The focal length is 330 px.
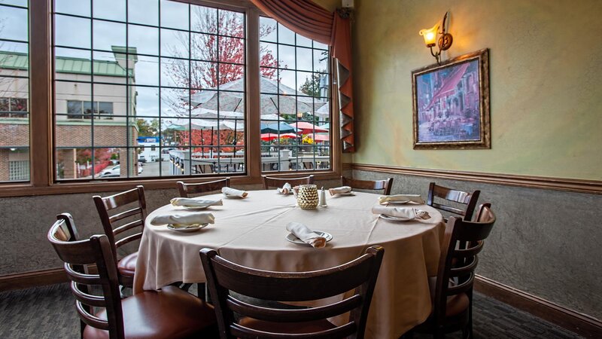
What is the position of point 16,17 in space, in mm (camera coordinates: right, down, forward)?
(-2442, -1303, 2805)

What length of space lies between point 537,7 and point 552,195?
1306mm

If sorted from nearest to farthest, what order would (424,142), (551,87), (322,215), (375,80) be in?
(322,215) → (551,87) → (424,142) → (375,80)

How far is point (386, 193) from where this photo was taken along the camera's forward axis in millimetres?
2631

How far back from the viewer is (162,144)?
337 cm

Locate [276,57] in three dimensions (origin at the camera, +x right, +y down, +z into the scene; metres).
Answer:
(-0.29, -1.35, 3.93)

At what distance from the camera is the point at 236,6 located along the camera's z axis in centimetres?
354

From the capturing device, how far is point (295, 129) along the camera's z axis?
407 centimetres

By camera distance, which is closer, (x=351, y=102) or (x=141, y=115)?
(x=141, y=115)

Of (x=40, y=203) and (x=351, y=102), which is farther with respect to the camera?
(x=351, y=102)

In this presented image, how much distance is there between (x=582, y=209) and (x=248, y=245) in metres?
2.15

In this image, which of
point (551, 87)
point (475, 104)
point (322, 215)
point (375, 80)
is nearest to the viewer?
point (322, 215)

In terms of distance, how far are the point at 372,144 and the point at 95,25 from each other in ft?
10.2

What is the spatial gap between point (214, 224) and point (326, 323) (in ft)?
2.29

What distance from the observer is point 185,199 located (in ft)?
6.71

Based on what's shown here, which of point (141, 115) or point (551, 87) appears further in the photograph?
point (141, 115)

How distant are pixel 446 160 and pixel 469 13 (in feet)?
4.09

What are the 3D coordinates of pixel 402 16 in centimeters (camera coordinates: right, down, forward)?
(106, -158, 339)

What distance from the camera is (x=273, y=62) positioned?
3918 millimetres

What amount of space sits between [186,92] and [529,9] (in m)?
3.08

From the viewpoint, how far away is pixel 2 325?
2186 mm

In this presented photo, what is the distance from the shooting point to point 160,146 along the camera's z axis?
335 cm

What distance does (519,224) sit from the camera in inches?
95.8
